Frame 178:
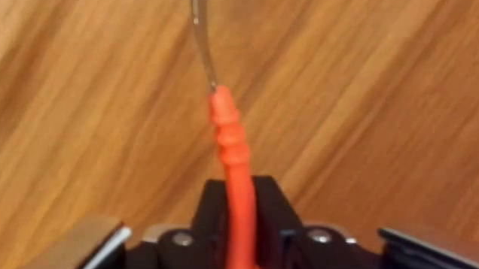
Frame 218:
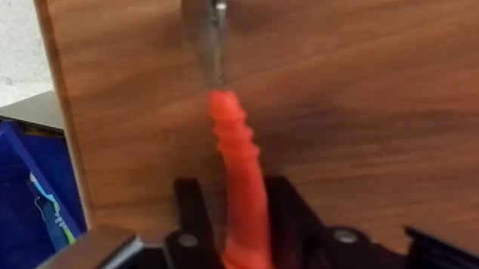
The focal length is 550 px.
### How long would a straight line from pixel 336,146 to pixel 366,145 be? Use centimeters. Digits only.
0.9

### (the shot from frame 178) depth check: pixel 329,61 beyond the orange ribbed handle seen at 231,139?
Yes

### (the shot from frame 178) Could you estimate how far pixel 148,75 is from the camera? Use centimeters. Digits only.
20.8

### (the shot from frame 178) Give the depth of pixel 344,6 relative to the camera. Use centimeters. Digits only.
21.8

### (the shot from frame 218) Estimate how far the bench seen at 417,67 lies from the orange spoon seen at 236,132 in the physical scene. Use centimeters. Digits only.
5.5

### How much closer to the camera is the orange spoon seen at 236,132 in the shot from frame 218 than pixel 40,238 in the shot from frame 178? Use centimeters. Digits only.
4.4

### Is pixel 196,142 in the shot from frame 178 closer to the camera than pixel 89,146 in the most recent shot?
No

